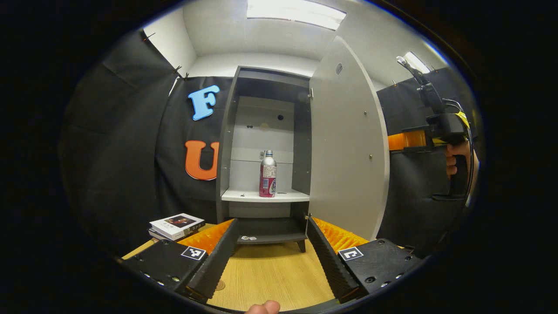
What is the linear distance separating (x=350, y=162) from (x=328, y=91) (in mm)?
301

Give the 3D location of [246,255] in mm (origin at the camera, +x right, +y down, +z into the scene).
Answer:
(-138, 501, 475)

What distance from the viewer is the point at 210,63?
136.6 cm

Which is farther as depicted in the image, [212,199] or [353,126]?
[212,199]

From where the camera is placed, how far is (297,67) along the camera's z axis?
5.113 ft

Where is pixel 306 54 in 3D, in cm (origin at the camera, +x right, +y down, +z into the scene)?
(43.9, -177.2, 151.2)

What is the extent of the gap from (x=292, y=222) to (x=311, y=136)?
478mm

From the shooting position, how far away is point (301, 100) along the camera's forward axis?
0.705 m

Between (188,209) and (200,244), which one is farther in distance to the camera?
(188,209)

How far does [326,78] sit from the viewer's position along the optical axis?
42.9cm

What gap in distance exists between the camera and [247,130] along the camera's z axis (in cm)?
75.1

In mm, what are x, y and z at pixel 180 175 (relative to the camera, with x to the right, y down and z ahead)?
(-641, 135, 764)

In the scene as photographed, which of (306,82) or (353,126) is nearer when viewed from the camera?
(353,126)

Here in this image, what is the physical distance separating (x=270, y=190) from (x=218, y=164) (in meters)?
0.219

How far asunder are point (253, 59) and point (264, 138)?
163.0cm

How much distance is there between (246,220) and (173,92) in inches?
49.03

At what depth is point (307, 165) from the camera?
0.591 metres

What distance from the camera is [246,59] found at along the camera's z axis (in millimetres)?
1465

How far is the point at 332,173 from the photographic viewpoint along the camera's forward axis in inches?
15.26

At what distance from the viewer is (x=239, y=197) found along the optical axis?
0.456m

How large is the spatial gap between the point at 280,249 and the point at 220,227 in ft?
1.982

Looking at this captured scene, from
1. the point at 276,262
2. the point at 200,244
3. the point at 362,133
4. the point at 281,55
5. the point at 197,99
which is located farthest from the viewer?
the point at 281,55

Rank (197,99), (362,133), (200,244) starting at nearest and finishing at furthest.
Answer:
(200,244)
(362,133)
(197,99)
